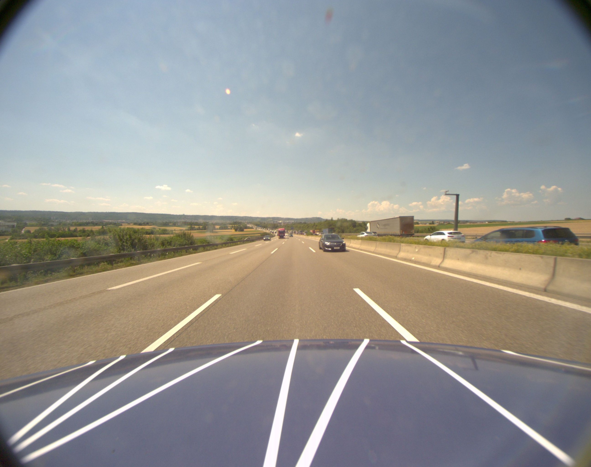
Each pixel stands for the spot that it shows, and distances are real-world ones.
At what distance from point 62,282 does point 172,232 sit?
68.3 feet

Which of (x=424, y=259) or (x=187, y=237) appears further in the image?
(x=187, y=237)

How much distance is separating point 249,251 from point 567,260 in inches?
769

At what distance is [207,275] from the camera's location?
29.1 feet

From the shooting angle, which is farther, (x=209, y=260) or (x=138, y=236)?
(x=138, y=236)

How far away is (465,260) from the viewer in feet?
23.8

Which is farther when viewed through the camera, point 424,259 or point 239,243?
point 239,243

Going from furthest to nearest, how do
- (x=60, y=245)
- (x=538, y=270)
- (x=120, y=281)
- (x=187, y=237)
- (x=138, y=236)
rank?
1. (x=187, y=237)
2. (x=138, y=236)
3. (x=60, y=245)
4. (x=120, y=281)
5. (x=538, y=270)

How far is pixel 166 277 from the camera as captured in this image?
344 inches

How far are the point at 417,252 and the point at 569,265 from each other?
565 cm

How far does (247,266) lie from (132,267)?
716 centimetres

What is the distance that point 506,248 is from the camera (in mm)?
8002

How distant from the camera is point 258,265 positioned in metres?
11.3

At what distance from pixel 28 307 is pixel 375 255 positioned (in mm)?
15164

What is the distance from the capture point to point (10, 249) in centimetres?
1015

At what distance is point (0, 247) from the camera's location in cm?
1038

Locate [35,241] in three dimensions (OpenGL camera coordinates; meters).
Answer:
(-14.96, -0.30, -11.91)

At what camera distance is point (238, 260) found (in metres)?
13.9

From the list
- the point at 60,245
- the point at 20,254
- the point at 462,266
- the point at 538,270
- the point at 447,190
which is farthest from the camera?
the point at 447,190

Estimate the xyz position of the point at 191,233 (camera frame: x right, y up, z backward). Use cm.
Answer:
(-1426, 32, -2803)

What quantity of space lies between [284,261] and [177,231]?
68.7 feet

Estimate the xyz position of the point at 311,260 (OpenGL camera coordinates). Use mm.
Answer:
(891, -1469, -12263)

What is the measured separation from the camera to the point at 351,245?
21.6m
